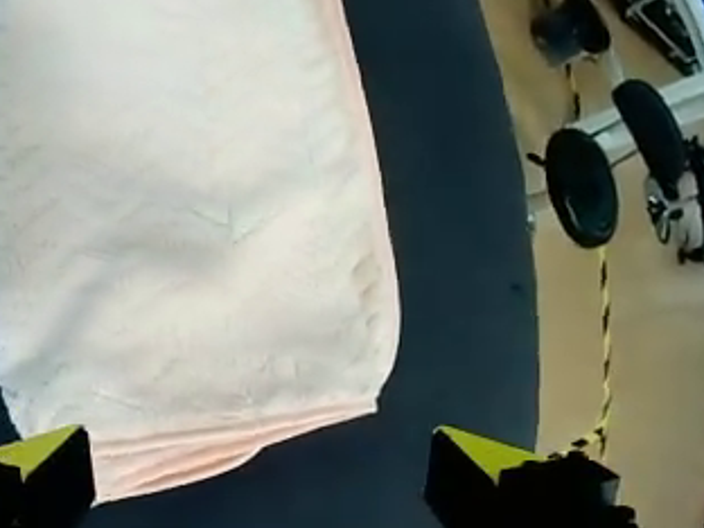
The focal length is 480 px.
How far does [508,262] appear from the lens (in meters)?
0.344

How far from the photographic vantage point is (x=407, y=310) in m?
0.295

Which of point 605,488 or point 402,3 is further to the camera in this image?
point 402,3

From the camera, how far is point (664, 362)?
1.904 m

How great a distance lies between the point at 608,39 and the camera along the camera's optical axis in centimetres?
147.7

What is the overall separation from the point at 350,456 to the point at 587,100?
1.957 meters

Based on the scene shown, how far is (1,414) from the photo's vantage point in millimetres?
177

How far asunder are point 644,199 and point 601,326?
0.749 meters

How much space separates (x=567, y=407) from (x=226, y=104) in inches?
63.30

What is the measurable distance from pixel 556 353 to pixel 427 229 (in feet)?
4.497

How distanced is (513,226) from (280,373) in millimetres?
214

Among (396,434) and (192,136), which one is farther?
(396,434)

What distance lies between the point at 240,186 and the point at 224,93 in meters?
0.056

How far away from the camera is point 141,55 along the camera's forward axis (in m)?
0.226

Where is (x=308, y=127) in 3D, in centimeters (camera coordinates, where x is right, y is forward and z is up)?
(-2.5, 27.7, 8.2)

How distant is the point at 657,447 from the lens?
1851 mm

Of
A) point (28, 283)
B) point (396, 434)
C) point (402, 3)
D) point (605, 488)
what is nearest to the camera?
point (605, 488)

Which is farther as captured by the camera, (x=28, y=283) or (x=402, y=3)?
(x=402, y=3)

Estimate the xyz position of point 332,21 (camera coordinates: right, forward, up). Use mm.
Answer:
(-7, 292, 164)

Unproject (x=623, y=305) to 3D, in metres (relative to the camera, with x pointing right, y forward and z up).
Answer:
(1.133, 1.728, -0.161)

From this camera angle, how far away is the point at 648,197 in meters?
1.952

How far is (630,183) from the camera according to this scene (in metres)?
1.874

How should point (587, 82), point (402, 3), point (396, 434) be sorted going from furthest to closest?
point (587, 82) → point (402, 3) → point (396, 434)
